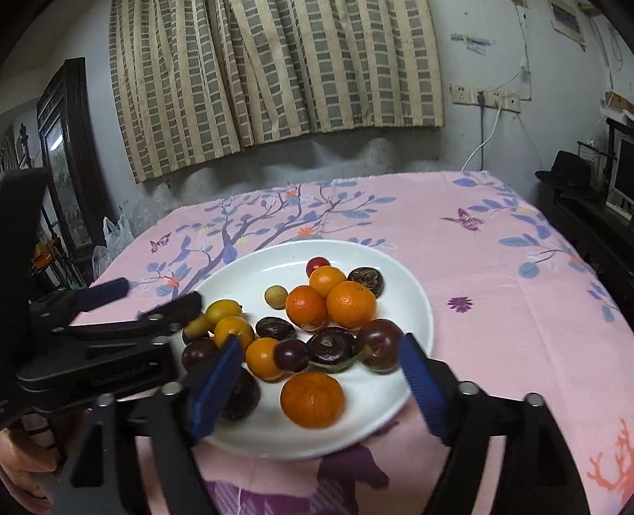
Question: Find the distance between the spot at pixel column 458, row 357 and the camera. In cm, please. Round it. Don't use digits.
Answer: eighteen centimetres

Question: What's the camera's distance to the spot at pixel column 341, row 66, in cm? Round it. Don't use digits.
Answer: sixty-nine centimetres

Question: Who's farther from the camera here, the spot at pixel column 412, row 226 or the spot at pixel column 390, row 368?
Answer: the spot at pixel column 412, row 226

Question: Camera-wise, the spot at pixel column 444, row 259 or the spot at pixel column 426, row 447, which is closer?
Answer: the spot at pixel column 426, row 447

Question: need distance the spot at pixel column 126, row 373 to the spot at pixel column 390, row 368
In cm, please. Round it. Don't use digits.
Answer: seventeen centimetres

Question: What is the distance between the camera and the spot at pixel column 126, row 373, in cm? Round it. Don't use digits.
Answer: eight centimetres

